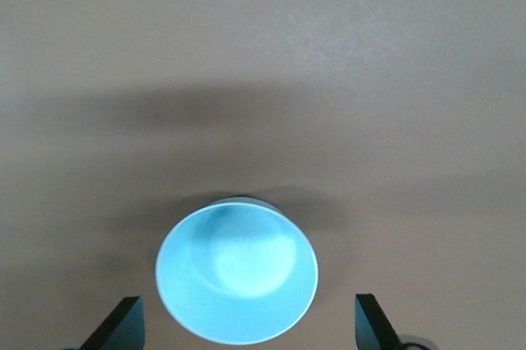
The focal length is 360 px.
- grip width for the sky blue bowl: 0.12 meters
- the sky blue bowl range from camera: 0.31 meters
